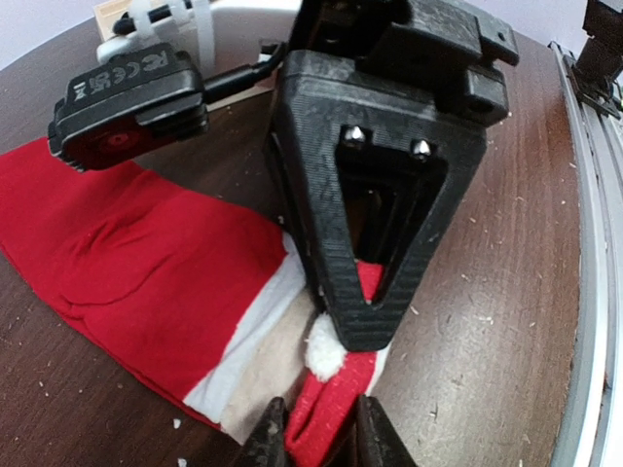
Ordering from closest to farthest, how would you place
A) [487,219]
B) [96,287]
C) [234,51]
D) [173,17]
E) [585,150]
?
[173,17] < [234,51] < [96,287] < [487,219] < [585,150]

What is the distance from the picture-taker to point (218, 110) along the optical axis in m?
0.198

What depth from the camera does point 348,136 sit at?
0.083 metres

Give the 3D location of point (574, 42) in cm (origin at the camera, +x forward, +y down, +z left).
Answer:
(42.8, -39.8, -50.4)

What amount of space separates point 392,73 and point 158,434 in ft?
0.456

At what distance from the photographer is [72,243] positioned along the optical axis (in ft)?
0.408

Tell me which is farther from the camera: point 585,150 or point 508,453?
point 585,150

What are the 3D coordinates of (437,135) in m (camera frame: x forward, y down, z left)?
(0.088, -0.031, -0.034)

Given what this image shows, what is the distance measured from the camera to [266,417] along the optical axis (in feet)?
0.255

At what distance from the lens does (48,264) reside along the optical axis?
0.119m

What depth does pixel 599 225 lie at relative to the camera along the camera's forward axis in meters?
0.168

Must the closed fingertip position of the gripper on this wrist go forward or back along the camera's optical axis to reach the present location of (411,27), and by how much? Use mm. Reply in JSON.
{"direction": "back", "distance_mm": 30}

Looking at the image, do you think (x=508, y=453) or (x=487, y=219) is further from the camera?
(x=487, y=219)

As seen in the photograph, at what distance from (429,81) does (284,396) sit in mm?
107

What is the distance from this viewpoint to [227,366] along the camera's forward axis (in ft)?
0.342

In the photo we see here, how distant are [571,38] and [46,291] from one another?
81.7 cm

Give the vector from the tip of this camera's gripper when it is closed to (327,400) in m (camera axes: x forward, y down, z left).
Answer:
(-0.007, -0.007, -0.001)

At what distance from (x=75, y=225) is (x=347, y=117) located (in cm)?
14.1

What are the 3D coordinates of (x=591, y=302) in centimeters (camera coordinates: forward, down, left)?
(13.6, 3.3, -14.9)

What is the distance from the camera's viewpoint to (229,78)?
0.092m

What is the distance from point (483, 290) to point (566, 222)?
0.092 m

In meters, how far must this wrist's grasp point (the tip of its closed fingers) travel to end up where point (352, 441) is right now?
0.019

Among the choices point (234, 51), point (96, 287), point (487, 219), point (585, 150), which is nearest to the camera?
point (234, 51)

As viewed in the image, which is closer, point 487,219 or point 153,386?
point 153,386

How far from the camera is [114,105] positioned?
0.075 m

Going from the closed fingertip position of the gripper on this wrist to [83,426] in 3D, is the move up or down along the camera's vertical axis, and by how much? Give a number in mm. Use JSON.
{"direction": "down", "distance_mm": 18}

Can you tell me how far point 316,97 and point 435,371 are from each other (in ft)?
0.340
